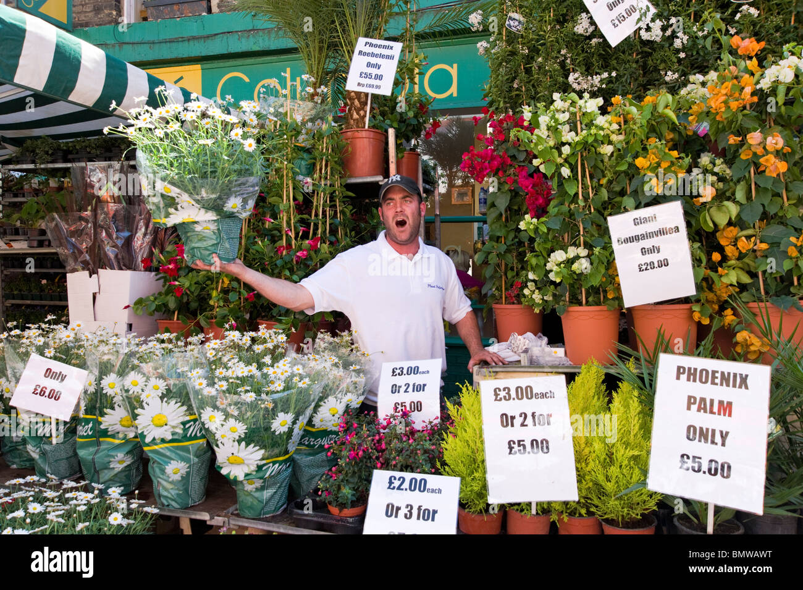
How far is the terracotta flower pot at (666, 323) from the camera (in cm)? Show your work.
Endpoints: (634, 329), (697, 329)
Actual size ≈ 20.9 cm
Size in the image = 697 - 634 = 63 px
Focal length ≈ 550 px
Distance from the camera = focal length * actual size / size in the image = 550 * 20.9 / 63 = 182.5 cm
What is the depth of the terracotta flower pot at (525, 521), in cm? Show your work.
Endpoints: (506, 521), (550, 522)
Actual size ≈ 11.3 cm
Size in the image = sqrt((550 - 506)^2 + (522 - 521)^2) = 44 px
Distance from the camera = focal length * actual size / size in the image = 550 * 11.3 / 44 = 141.2 cm
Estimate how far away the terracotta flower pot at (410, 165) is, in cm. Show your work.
Endpoints: (415, 150), (415, 182)
Actual size ≈ 18.2 cm
Size in the image = 182 - 150 = 32 px
Distance from the camera = focal length * actual size / size in the image = 550 * 18.2 / 32 = 312.8 cm
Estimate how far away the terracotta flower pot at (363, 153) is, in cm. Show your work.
Endpoints: (363, 128), (363, 177)
Actual size ≈ 26.2 cm
Size in the image = 177 - 128 = 49 px
Distance from the camera = focal length * actual size / size in the image = 550 * 26.2 / 49 = 294.1 cm
